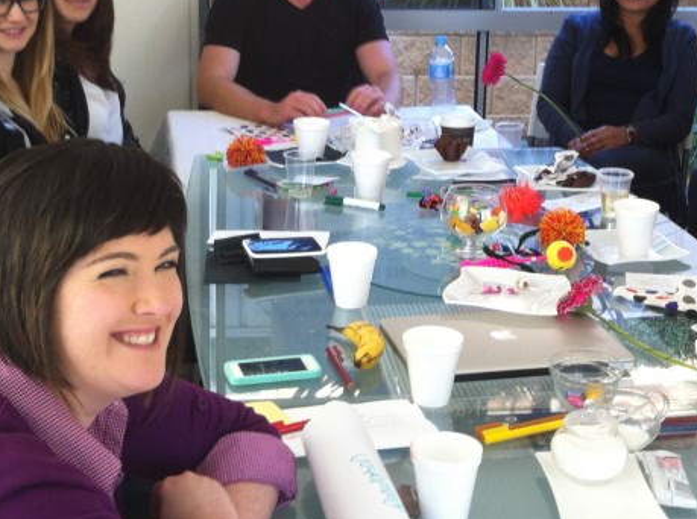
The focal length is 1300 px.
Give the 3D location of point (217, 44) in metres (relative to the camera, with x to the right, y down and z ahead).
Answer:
(-0.38, -0.62, 3.69)

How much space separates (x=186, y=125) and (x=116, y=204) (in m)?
2.26

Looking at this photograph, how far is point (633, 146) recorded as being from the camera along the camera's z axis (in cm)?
364

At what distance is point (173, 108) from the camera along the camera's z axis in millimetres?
4193

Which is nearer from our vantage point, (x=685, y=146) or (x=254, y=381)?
(x=254, y=381)

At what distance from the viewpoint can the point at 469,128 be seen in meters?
2.79

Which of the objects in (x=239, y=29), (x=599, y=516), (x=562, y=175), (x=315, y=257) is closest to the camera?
(x=599, y=516)

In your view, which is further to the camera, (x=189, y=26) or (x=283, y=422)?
(x=189, y=26)

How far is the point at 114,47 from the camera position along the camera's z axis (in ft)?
13.4

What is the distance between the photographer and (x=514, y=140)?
304 cm

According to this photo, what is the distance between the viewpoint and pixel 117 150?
1.15m

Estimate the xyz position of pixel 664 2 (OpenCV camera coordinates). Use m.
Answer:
(0.91, -0.74, 3.67)

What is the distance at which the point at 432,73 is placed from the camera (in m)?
3.77

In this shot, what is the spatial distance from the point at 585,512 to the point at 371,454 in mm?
237

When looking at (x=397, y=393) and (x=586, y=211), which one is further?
(x=586, y=211)

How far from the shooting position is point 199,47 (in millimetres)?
4106

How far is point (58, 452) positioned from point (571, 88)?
2926 mm

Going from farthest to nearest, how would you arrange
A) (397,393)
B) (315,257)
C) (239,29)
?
(239,29) > (315,257) > (397,393)

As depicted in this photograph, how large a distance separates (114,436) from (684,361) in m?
0.80

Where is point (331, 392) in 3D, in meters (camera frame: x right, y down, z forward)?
(-0.02, 0.17, 1.66)

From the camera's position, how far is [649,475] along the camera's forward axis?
56.2 inches

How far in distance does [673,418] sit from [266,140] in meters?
1.62

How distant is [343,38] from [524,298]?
1.99 m
